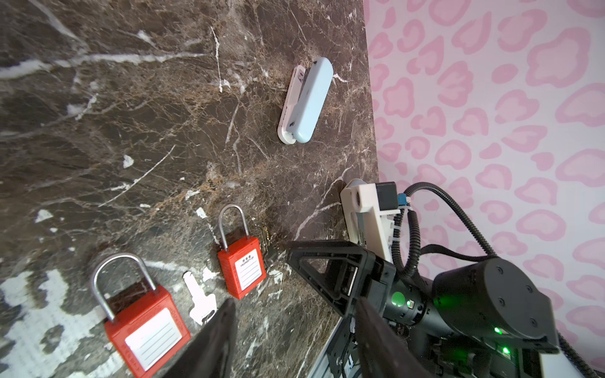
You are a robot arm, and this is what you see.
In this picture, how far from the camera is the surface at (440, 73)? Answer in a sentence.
Relative to the camera, the surface at (440, 73) sits at a depth of 49 cm.
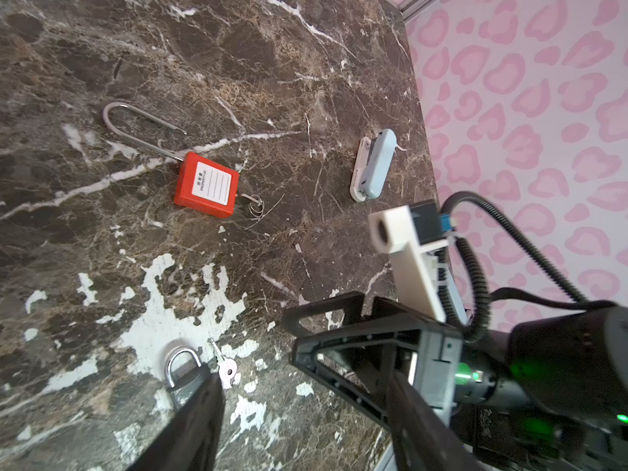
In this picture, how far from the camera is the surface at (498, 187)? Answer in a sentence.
Relative to the camera, the surface at (498, 187) sits at a depth of 64 cm.
